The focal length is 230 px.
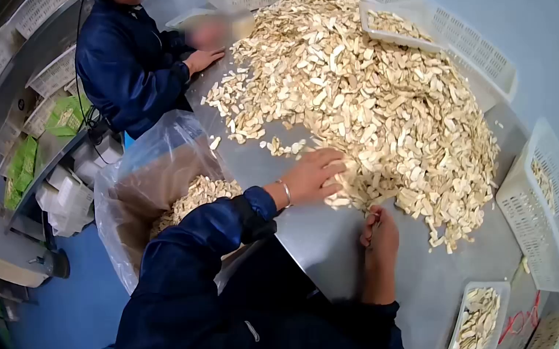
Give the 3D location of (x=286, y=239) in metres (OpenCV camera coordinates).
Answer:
(0.013, 0.138, 0.464)

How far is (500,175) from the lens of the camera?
0.458m

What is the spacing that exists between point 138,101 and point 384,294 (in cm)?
75.5

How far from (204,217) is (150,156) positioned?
0.476m

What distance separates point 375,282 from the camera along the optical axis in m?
0.350

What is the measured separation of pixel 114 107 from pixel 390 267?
0.873m

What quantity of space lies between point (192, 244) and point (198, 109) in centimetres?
44.5

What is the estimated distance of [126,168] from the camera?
614 mm

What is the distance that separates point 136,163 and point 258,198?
0.497 metres

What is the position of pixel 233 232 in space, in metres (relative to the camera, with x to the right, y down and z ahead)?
(-0.080, 0.101, 0.374)

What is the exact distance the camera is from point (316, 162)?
45.4 cm

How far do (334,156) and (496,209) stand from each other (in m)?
0.545

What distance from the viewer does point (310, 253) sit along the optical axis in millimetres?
442

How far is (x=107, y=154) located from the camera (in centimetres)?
108.7

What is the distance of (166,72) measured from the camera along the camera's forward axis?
58.0 centimetres

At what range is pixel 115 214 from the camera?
569 millimetres

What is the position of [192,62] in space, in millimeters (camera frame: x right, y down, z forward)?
(-303, -374, 656)

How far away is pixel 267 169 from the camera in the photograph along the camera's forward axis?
53.9 cm
